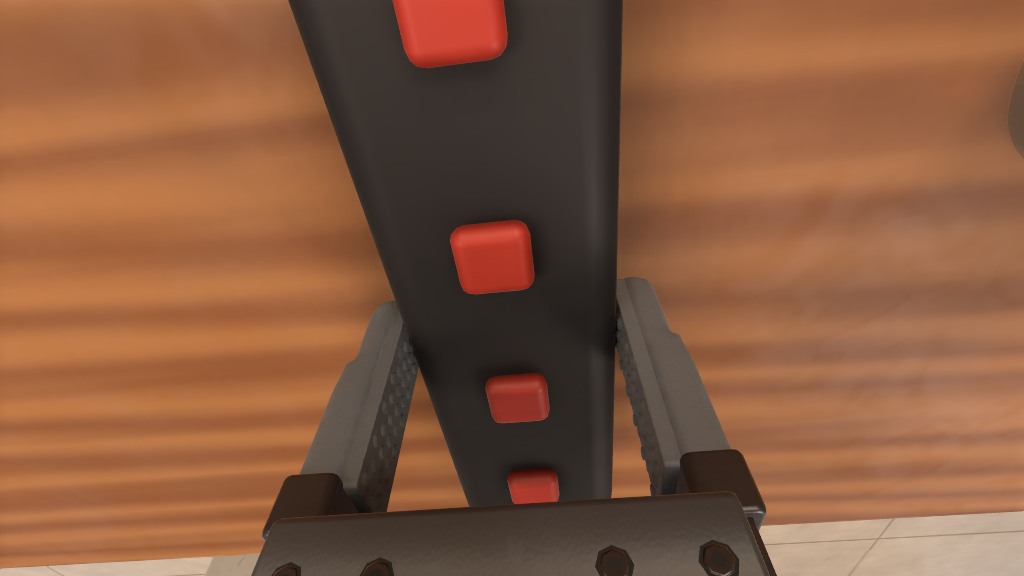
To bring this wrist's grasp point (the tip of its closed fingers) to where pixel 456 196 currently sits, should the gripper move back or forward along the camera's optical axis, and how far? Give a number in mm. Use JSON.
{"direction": "back", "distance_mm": 42}

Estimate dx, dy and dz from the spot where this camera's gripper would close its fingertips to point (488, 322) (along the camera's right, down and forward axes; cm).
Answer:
(-0.6, 0.1, -2.2)

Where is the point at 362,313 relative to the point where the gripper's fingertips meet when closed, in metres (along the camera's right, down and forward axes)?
(-0.051, 0.002, 0.024)

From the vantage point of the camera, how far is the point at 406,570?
0.200 feet

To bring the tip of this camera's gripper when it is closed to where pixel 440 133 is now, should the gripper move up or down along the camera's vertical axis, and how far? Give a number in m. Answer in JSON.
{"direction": "up", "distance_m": 0.034}

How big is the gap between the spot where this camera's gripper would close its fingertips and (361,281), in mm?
52

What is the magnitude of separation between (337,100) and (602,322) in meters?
0.073

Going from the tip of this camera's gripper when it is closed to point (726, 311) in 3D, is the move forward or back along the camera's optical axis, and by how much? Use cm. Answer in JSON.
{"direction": "forward", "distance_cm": 2.3}

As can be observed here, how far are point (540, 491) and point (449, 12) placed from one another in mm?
131

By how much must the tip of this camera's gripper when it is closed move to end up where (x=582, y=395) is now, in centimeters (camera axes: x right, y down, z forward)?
(1.9, 2.3, -0.5)

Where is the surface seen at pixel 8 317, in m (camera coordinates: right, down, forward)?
(-0.172, 0.010, 0.156)

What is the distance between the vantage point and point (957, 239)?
13.6cm

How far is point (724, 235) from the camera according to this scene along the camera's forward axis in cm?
13.6

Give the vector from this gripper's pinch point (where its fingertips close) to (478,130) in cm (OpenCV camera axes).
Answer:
(-0.6, -3.5, -4.9)

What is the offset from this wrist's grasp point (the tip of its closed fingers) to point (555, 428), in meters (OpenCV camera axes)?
(0.013, 0.035, 0.004)

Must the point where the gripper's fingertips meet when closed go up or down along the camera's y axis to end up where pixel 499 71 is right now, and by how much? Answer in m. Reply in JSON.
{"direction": "up", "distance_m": 0.042}

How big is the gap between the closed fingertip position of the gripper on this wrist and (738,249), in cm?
7.2

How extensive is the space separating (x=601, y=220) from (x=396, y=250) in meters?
0.043

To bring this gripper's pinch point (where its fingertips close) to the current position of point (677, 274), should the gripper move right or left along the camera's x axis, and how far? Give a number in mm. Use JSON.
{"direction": "right", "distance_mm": 52}

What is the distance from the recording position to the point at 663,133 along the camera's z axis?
117 millimetres
